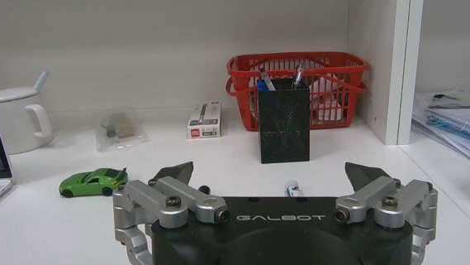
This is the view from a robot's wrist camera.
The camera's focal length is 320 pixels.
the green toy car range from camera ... 40.4 cm
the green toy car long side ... 8.6 cm
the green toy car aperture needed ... 3.1 cm
